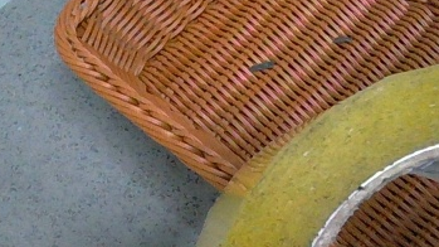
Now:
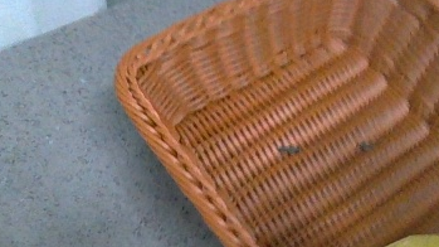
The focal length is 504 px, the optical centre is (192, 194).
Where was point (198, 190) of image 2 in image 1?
[168, 134]
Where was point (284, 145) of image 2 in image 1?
[256, 63]
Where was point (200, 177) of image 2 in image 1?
[168, 119]
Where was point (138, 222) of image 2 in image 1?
[127, 184]
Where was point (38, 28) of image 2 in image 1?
out of view
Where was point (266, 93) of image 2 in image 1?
[224, 15]
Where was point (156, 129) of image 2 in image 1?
[110, 82]
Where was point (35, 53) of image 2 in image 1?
out of view
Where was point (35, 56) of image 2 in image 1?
out of view
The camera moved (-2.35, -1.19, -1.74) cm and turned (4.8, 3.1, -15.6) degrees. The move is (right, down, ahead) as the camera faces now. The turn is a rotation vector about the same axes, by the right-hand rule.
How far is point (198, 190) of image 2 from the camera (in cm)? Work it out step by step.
Same point in image 1: (168, 134)
Lens distortion: small
Corrected for the turn = (168, 134) rotated by (-4.8, -3.1, 15.6) degrees = (152, 168)
Shift in x = 152 - 198 = -46 px
Pixels from centre = 152 - 192 = -40 px
Depth = (focal length * move right - pixels from centre * move ahead) / shift = (504 * (-2.35) - (-40) * (-1.74)) / (-46) = (-1184.4 - 69.6) / (-46) = -1254 / (-46) = 27.3 cm
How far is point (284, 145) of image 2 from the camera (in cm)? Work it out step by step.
Same point in image 1: (256, 63)
Lens distortion: small
Corrected for the turn = (256, 63) rotated by (-4.8, -3.1, 15.6) degrees = (254, 125)
Shift in x = 254 - 284 = -30 px
Pixels from centre = 254 - 192 = 62 px
Depth = (focal length * move right - pixels from centre * move ahead) / shift = (504 * (-2.35) - 62 * (-1.74)) / (-30) = (-1184.4 - (-107.88)) / (-30) = -1076.52 / (-30) = 35.9 cm
